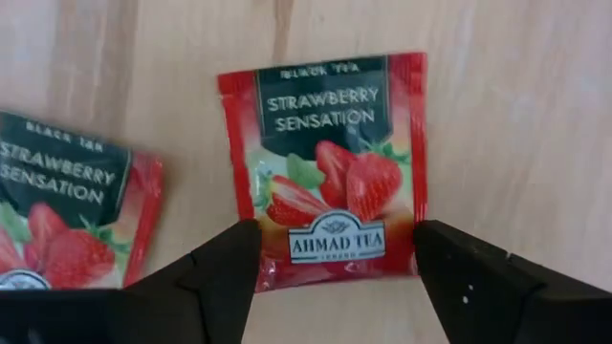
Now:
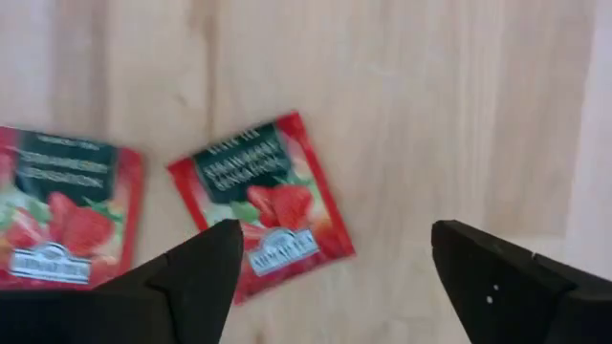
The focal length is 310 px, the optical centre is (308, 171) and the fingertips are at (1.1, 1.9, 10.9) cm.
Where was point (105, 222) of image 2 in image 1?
[102, 250]
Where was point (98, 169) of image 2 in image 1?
[99, 179]
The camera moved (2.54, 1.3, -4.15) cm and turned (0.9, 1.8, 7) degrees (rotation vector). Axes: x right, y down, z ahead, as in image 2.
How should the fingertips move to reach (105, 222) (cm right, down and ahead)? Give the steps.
Same point in image 1: (102, 250)
Lens distortion: small
Without the rotation = (102, 250) rotated by (-0.9, -1.8, -7) degrees = (99, 283)
Shift in y = 283 - 222 = 61 px
Pixels from centre = 283 - 171 = 112 px
Depth = (focal length * move down - pixels from centre * move ahead) / shift = (310 * 1.3 - 112 * (-4.15)) / 61 = (403 - (-464.8)) / 61 = 867.8 / 61 = 14.2 cm
Right of the camera = (x - centre x) * depth / focal length = (105 - 308) * 14.2 / 310 = -9.3 cm
Down from the camera = (y - centre y) * depth / focal length = (222 - 171) * 14.2 / 310 = 2.3 cm
Offset = (right, down, depth) - fingertips = (-9.3, 2.3, 14.2) - (1.1, 1.9, 10.9) = (-10.4, 0.4, 3.3) cm
If I closed now, would that point be between the fingertips? no
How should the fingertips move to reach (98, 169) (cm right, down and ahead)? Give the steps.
Same point in image 1: (99, 179)
Lens distortion: small
Without the rotation = (99, 179) rotated by (-0.9, -1.8, -7) degrees = (87, 211)
Shift in y = 211 - 169 = 42 px
Pixels from centre = 211 - 171 = 40 px
Depth = (focal length * move down - pixels from centre * move ahead) / shift = (310 * 1.3 - 40 * (-4.15)) / 42 = (403 - (-166)) / 42 = 569 / 42 = 13.5 cm
Right of the camera ~ -9.3 cm
Down from the camera ~ -0.1 cm
Offset = (right, down, depth) - fingertips = (-9.3, -0.1, 13.5) - (1.1, 1.9, 10.9) = (-10.4, -2.0, 2.6) cm
If I closed now, would that point be between the fingertips? no
